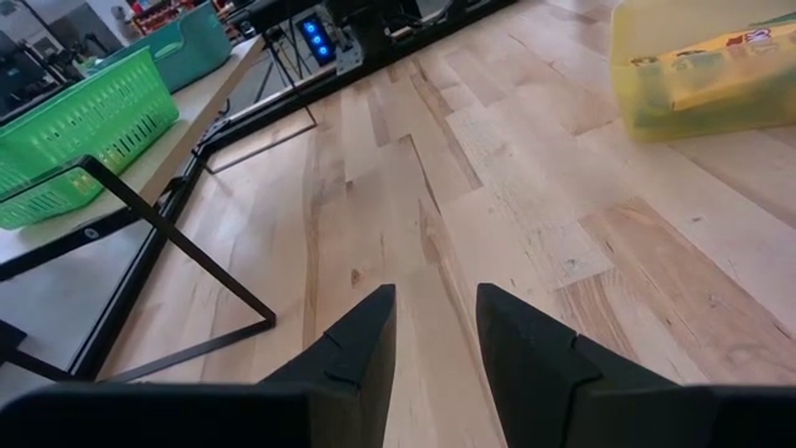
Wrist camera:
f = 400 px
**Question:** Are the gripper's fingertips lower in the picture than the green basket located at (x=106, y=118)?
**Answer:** Yes.

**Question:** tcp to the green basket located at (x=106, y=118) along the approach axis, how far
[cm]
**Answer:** The axial distance from the jaws to the green basket located at (x=106, y=118) is 19.5 cm.

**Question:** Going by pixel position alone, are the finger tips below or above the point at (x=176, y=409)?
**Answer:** The finger tips appear above the point at (x=176, y=409) in the image.

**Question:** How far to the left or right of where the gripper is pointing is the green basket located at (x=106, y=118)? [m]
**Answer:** The sideways correction needed to align the end effector with the green basket located at (x=106, y=118) is 0.220 m to the left.

